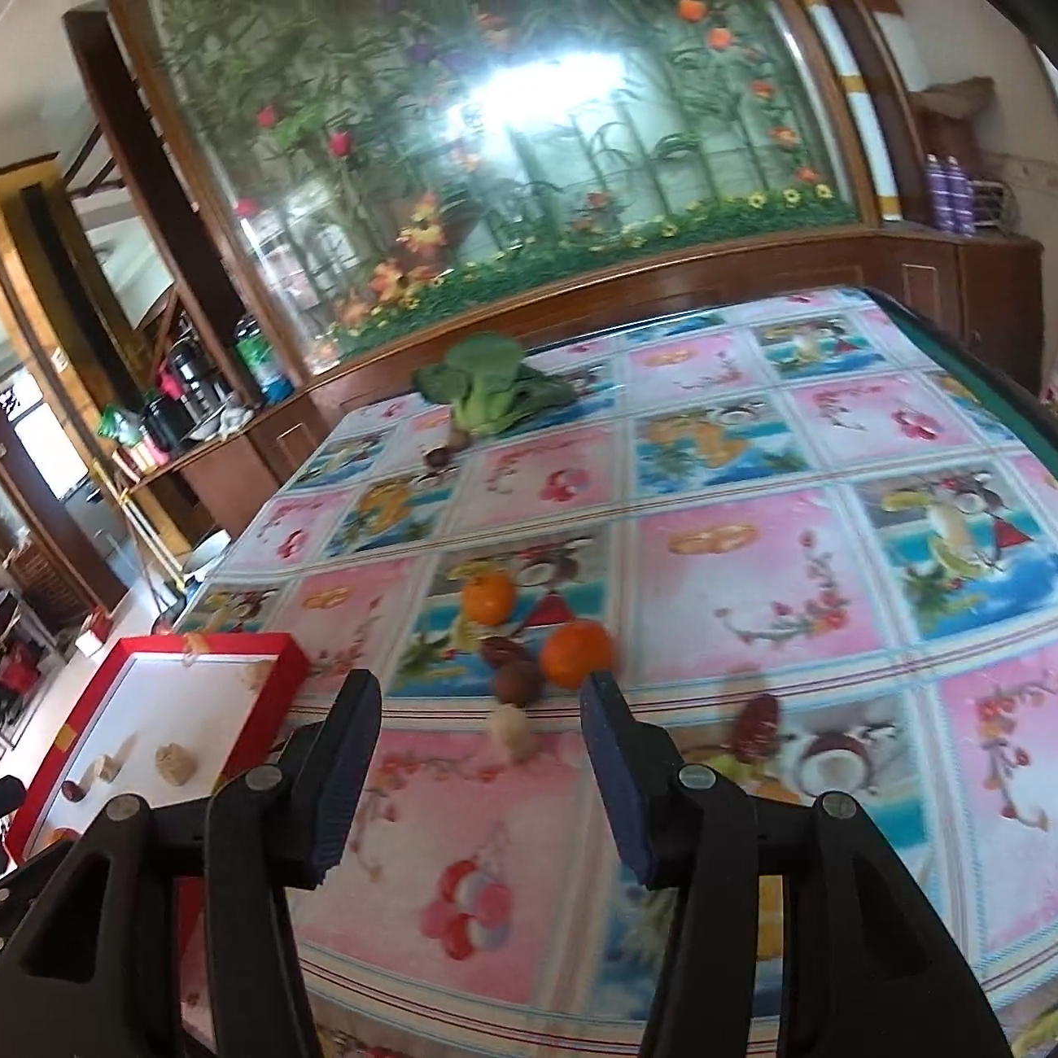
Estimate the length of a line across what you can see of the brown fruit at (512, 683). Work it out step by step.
Physical size ≈ 2.3 cm
Edge pixels: (493, 683), (543, 683)
Size in the image = 543 − 493 = 50 px
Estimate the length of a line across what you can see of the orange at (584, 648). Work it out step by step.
Physical size ≈ 3.3 cm
Edge pixels: (543, 671), (609, 635)
Size in the image = √((609 − 543)² + (671 − 635)²) = 75 px
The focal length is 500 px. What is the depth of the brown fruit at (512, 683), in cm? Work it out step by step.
Distance from the camera = focal length × physical size / size in the image = 500 × 2.3 / 50 = 23.0 cm
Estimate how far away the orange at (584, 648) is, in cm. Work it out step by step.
Distance from the camera = focal length × physical size / size in the image = 500 × 3.3 / 75 = 22.0 cm
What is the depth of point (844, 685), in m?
0.164
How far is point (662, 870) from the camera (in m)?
0.061
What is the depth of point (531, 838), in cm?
17.7
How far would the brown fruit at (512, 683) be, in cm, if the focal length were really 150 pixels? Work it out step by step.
Distance from the camera = focal length × physical size / size in the image = 150 × 2.3 / 50 = 6.9 cm
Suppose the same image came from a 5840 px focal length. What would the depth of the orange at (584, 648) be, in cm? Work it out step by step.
Distance from the camera = focal length × physical size / size in the image = 5840 × 3.3 / 75 = 257.0 cm
